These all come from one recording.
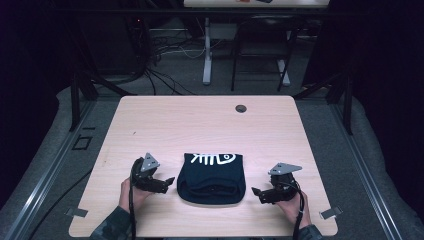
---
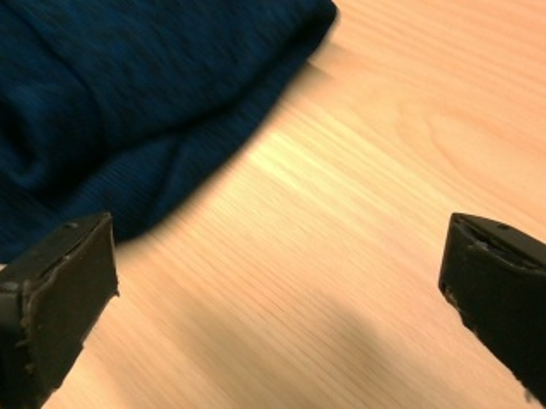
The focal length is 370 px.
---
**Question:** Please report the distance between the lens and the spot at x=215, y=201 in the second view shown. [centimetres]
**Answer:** About 14.8 centimeters

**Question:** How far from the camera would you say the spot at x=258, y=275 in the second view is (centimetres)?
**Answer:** About 13.5 centimeters

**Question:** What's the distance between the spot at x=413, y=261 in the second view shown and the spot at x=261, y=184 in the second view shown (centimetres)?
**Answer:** About 6.4 centimeters

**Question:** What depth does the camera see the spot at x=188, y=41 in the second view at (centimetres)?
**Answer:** About 16.4 centimeters

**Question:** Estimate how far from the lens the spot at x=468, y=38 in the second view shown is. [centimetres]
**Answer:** About 19.2 centimeters

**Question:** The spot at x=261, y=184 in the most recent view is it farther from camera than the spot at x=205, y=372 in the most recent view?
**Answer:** Yep

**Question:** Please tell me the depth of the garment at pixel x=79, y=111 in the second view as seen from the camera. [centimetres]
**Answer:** About 14.5 centimeters

